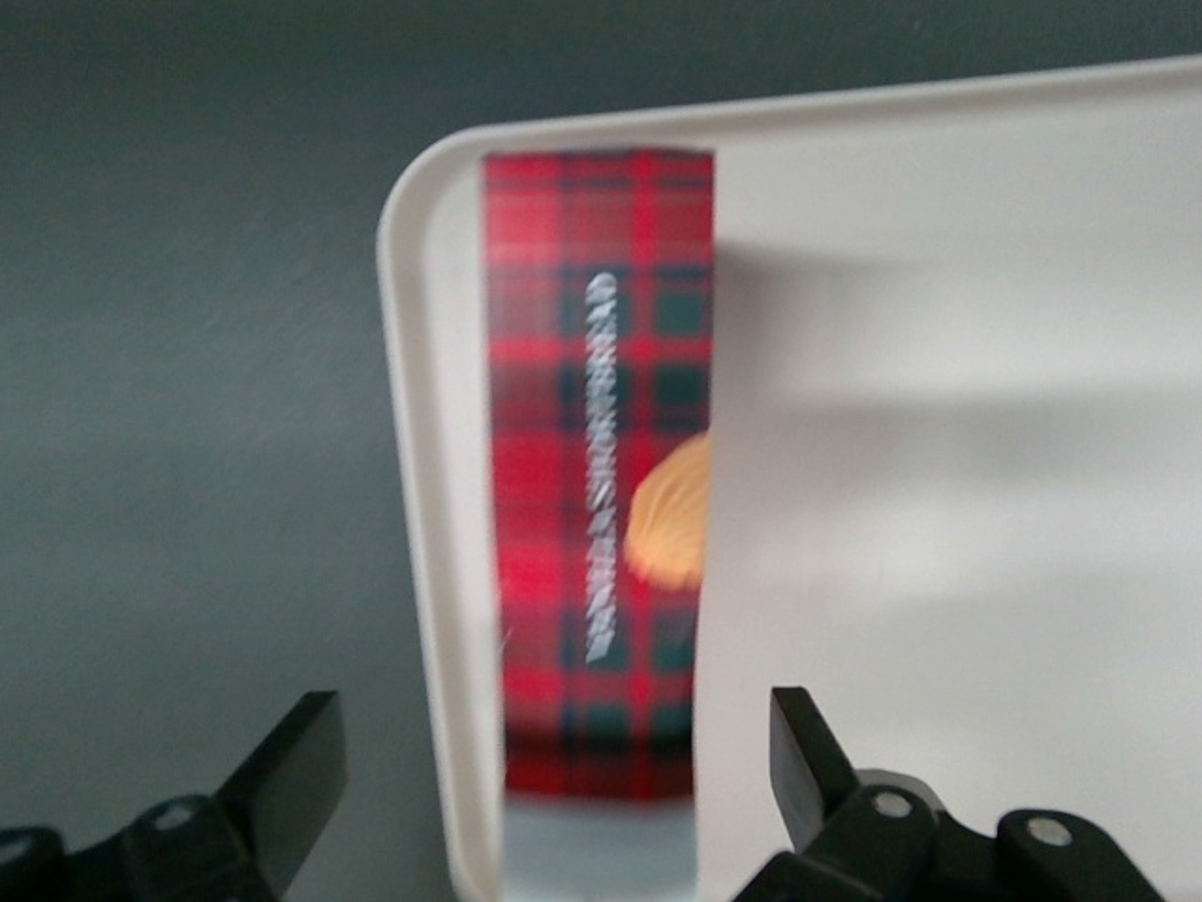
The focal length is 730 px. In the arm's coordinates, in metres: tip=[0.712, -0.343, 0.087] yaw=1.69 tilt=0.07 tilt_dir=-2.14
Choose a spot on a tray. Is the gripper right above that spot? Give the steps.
Tray: at (958, 502)
Spot straight below the gripper: (552, 694)
Offset right in the picture ≈ 0.121 m
Offset up in the picture ≈ 0.031 m
Picture right, in the arm's axes = (cos(yaw), sin(yaw)) = (cos(1.69), sin(1.69)) = (-0.119, 0.993)
Picture up, in the arm's axes = (-sin(yaw), cos(yaw)) = (-0.993, -0.119)
Move = offset right × picture right + offset up × picture up = 0.121 × (-0.119, 0.993) + 0.031 × (-0.993, -0.119) = (-0.045, 0.116) m
New position = tip + move = (0.712, -0.343) + (-0.045, 0.116) = (0.667, -0.227) m
Length of the move = √((-0.045)² + 0.116²) = 0.124 m
Lined up (within 0.02 m)? 0.124 ≥ 0.02, so no
